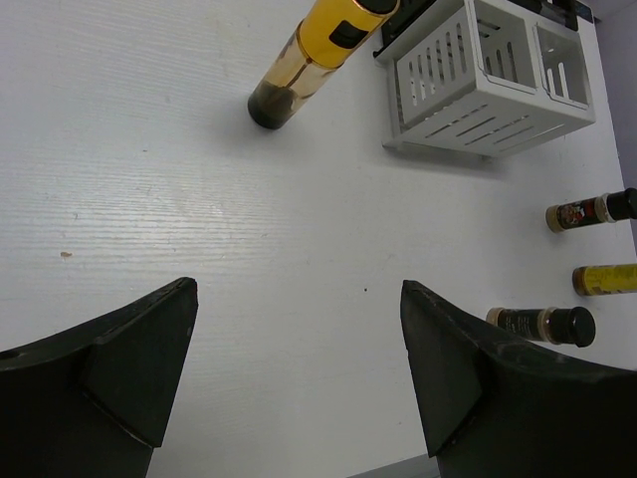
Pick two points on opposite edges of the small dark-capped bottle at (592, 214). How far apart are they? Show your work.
Real span ~ 3.5 cm
Endpoints: (590, 198), (594, 224)
Span in pixels = sqrt((594 - 590)**2 + (224 - 198)**2) = 26 px
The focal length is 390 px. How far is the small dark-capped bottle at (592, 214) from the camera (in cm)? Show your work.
Distance from the camera = focal length * real span / span in pixels = 390 * 3.5 / 26 = 52.5 cm
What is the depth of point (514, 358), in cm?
7.4
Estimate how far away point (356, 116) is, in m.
0.429
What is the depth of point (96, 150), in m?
0.302
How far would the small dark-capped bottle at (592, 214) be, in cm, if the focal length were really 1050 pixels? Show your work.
Distance from the camera = focal length * real span / span in pixels = 1050 * 3.5 / 26 = 141.3 cm
